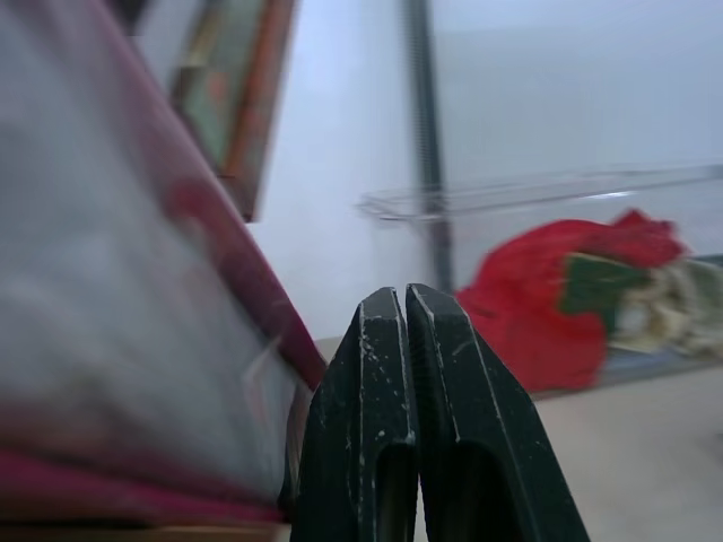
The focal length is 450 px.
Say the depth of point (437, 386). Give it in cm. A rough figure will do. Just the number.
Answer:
6
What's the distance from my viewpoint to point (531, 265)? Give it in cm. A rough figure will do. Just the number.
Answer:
35
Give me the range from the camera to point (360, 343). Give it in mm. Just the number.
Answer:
70
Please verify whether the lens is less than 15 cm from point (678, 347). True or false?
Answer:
false
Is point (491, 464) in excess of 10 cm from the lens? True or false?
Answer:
false
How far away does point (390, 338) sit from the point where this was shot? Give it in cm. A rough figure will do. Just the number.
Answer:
7
